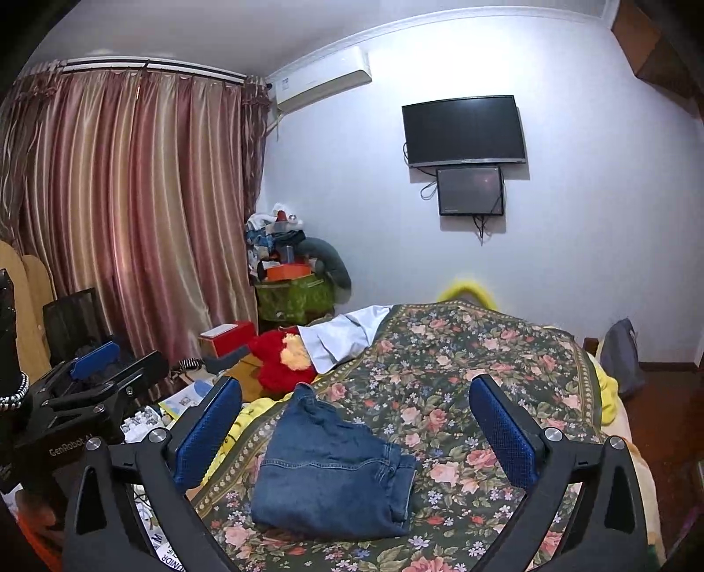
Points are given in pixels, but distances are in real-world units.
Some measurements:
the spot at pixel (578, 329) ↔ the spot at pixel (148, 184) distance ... 2.95 metres
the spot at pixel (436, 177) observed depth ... 1.48 metres
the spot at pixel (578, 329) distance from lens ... 1.28 metres
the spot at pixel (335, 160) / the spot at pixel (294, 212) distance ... 0.57 metres
